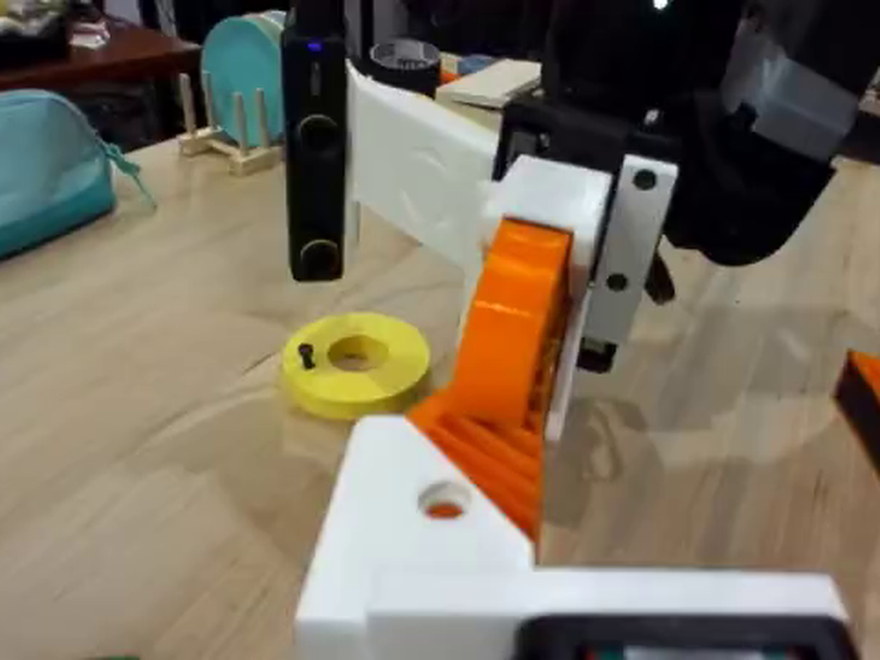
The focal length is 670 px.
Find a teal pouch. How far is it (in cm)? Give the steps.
Location: (32, 162)
Edge pixels: (44, 92), (44, 239)
Apparent size = 239 - 92 = 147 px
Real size: about 10.7 cm
Distance = focal length * real size / apparent size = 670 * 10.7 / 147 = 48.8 cm
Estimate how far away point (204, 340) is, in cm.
43.3
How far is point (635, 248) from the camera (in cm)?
23.7
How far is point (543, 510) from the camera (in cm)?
35.3
